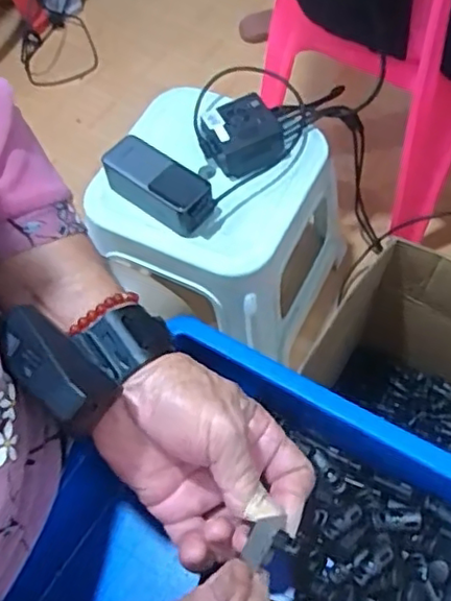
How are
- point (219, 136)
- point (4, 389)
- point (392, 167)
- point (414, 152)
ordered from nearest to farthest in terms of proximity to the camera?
point (4, 389) < point (219, 136) < point (414, 152) < point (392, 167)

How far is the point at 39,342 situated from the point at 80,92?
1076 millimetres

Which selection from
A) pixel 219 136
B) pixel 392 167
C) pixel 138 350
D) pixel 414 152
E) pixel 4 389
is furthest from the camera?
pixel 392 167

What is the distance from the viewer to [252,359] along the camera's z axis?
15.68 inches

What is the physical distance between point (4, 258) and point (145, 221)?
399mm

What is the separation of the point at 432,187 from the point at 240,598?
703 mm

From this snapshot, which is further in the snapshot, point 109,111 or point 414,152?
point 109,111

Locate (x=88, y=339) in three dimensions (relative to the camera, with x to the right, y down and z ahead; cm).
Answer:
(-7.4, 2.1, 34.3)

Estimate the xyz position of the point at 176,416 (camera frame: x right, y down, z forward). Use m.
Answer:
(-0.025, 0.060, 0.331)

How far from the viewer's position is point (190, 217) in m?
0.707

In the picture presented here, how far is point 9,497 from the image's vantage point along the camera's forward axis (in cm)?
31.3

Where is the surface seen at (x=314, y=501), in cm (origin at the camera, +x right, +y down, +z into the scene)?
(5.3, 12.0, 38.6)

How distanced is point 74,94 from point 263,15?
411 mm

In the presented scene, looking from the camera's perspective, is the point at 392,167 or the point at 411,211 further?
the point at 392,167

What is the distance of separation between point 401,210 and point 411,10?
0.301 meters

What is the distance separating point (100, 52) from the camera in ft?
4.274

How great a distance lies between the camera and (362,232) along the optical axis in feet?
3.391

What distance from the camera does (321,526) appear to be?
37.9 cm

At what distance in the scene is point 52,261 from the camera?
1.183ft

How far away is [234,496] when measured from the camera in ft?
1.096

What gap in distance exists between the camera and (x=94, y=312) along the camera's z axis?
13.91 inches

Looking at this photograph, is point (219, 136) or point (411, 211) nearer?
point (219, 136)

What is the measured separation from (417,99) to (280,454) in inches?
22.73
